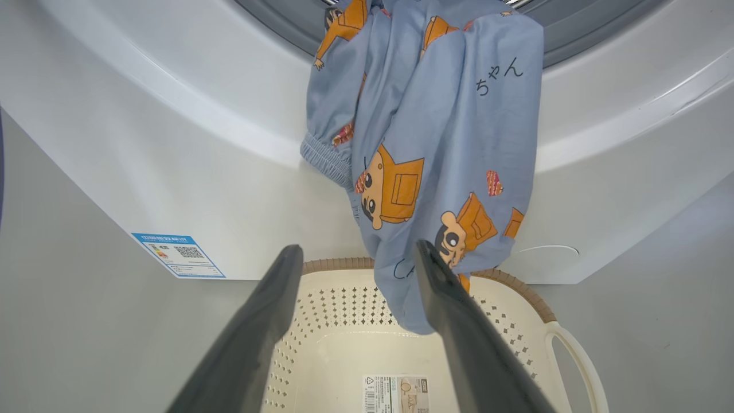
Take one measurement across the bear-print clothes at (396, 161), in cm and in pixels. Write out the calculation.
Physical size ≈ 16.8 cm
Opposite edges: (302, 155), (534, 172)
Apparent size = √((534 - 302)² + (172 - 155)²) = 233 px
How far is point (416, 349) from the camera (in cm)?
35.4
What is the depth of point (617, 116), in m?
0.20
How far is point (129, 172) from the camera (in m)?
0.22
